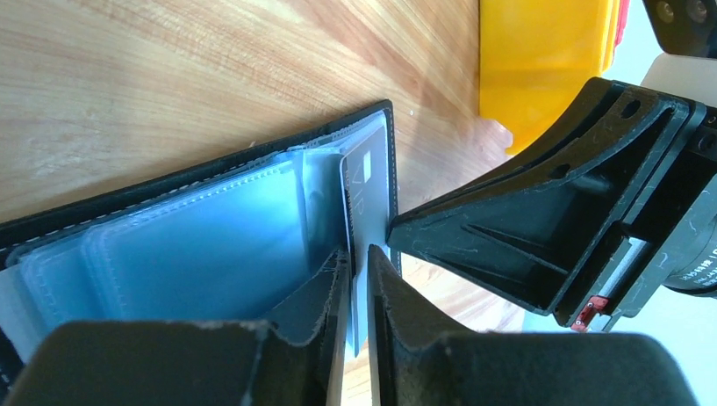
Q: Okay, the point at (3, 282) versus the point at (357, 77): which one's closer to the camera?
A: The point at (3, 282).
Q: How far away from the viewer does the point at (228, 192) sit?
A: 0.103 meters.
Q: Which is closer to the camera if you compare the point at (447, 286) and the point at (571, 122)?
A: The point at (571, 122).
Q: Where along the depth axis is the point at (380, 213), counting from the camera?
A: 0.171 meters.
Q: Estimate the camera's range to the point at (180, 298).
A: 0.094 meters.
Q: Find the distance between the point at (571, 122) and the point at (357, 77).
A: 0.096 meters.
